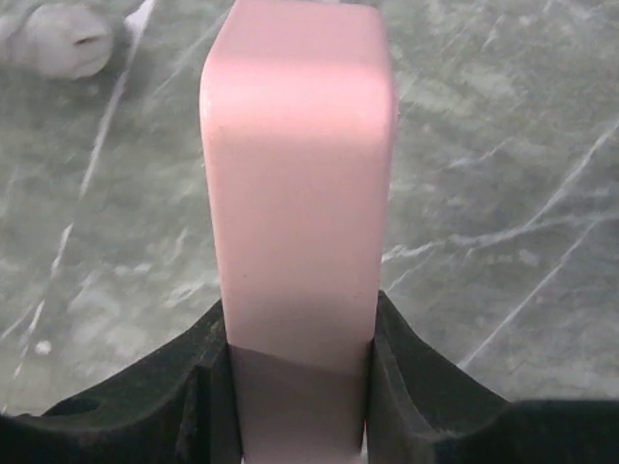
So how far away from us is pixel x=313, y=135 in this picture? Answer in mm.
Looks like 77 mm.
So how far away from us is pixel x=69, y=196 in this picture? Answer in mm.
Looks like 277 mm.
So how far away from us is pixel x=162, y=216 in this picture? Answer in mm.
Looks like 270 mm.
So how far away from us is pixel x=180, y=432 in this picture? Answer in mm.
Looks like 80 mm.
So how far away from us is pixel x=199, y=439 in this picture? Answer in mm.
Looks like 91 mm.
